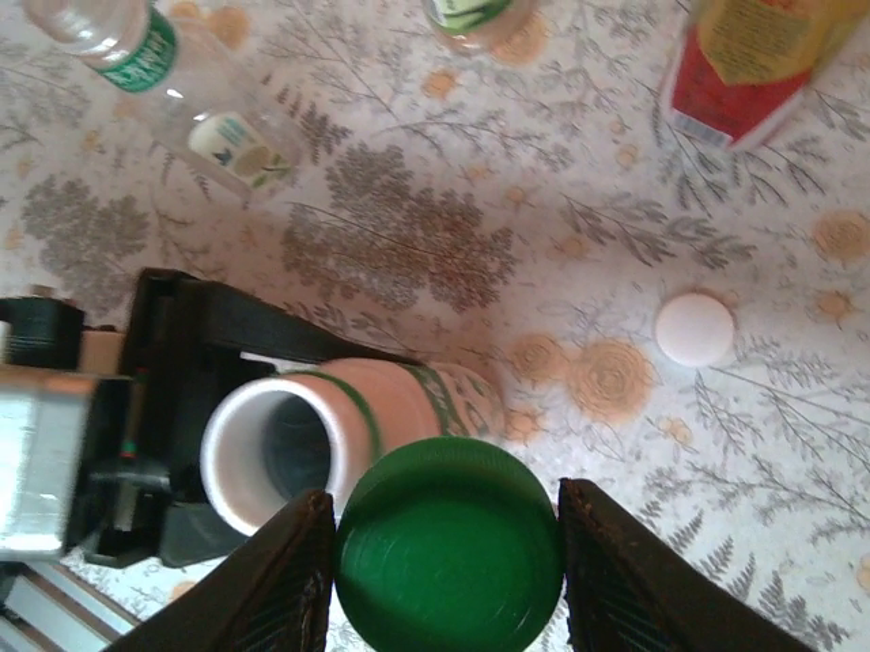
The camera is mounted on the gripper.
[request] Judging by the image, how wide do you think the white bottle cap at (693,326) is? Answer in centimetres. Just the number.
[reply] 3.8
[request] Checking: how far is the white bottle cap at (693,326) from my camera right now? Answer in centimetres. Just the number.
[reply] 27.6
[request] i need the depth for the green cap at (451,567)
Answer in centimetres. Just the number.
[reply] 8.6
